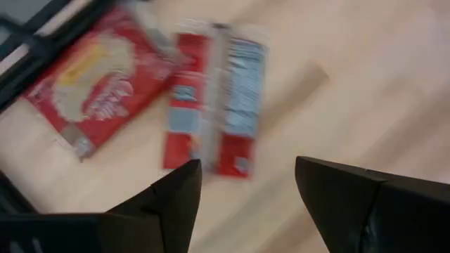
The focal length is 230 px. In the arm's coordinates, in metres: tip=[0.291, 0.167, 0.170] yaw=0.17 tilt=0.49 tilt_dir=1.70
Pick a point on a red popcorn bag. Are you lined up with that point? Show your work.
Red popcorn bag: pixel (102, 81)
Spot straight below the gripper: (232, 164)
Offset right in the picture ≈ -0.160 m
Offset up in the picture ≈ 0.101 m
Picture right, in the arm's axes = (cos(yaw), sin(yaw)) = (cos(0.17), sin(0.17)) = (0.986, 0.169)
Picture up, in the arm's axes = (-sin(yaw), cos(yaw)) = (-0.169, 0.986)
Move = offset right * picture right + offset up * picture up = -0.160 * (0.986, 0.169) + 0.101 * (-0.169, 0.986) = (-0.175, 0.073) m
Target = tip + move = (0.291, 0.167) + (-0.175, 0.073) = (0.116, 0.240) m
Distance to move = sqrt((-0.175)^2 + 0.073^2) = 0.190 m
Lined up (within 0.02 m)? 0.190 >= 0.02, so no
